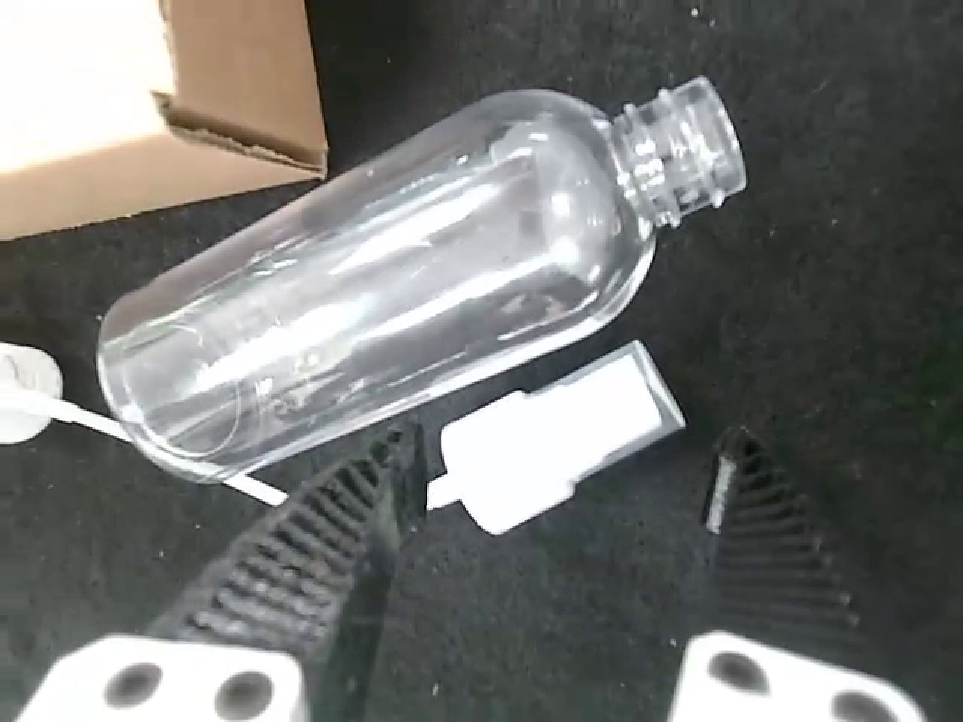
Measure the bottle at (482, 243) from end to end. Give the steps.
Actual span ≈ 11.1 cm
Edges: (123, 423), (729, 120)
Span in the image = √((729 - 123)² + (423 - 120)²) = 678 px
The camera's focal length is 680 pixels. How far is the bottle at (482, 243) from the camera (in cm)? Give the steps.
Depth = focal length · actual span / span in the image = 680 · 11.1 / 678 = 11.1 cm
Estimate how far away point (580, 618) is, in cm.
14.6
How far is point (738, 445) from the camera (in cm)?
11.5
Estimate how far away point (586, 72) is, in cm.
13.2
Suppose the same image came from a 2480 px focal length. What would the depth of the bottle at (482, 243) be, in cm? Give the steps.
Depth = focal length · actual span / span in the image = 2480 · 11.1 / 678 = 40.6 cm
